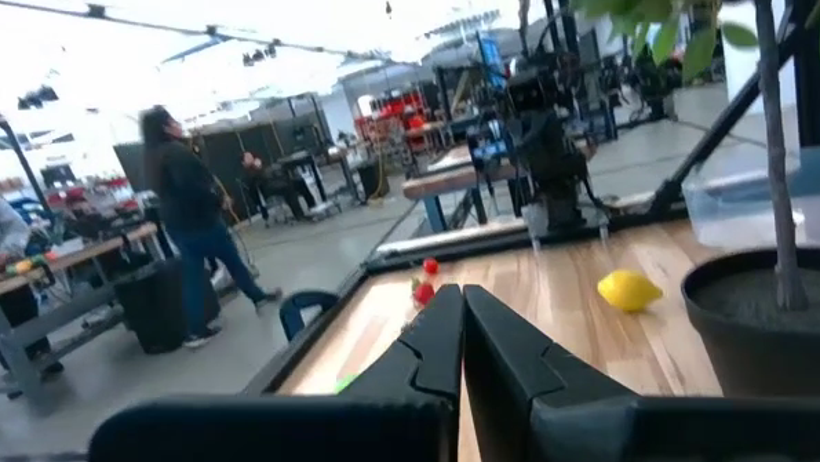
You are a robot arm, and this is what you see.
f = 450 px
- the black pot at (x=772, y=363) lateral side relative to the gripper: right
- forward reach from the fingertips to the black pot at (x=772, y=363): 11.2 centimeters
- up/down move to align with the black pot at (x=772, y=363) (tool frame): 10.0 centimeters down
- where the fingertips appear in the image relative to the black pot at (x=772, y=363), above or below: above
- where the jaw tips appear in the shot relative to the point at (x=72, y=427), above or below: above
